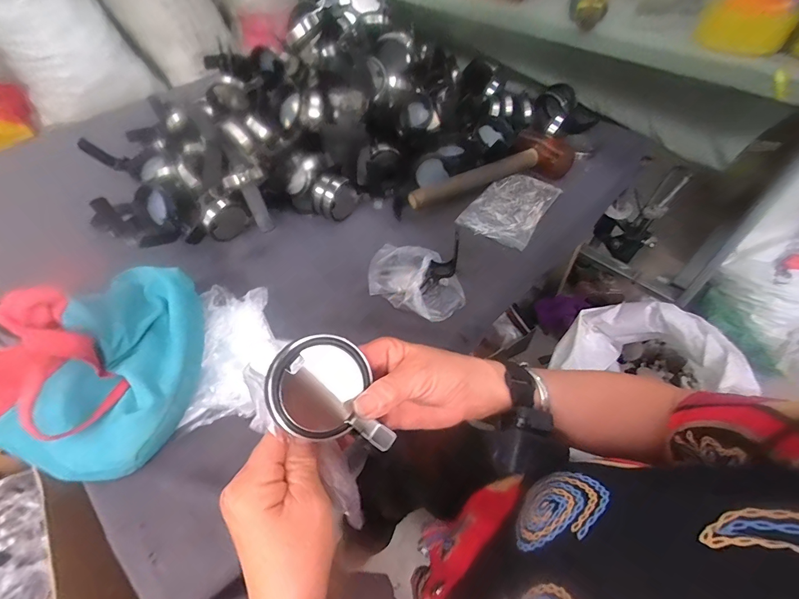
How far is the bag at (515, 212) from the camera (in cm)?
60.5
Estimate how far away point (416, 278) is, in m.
0.463
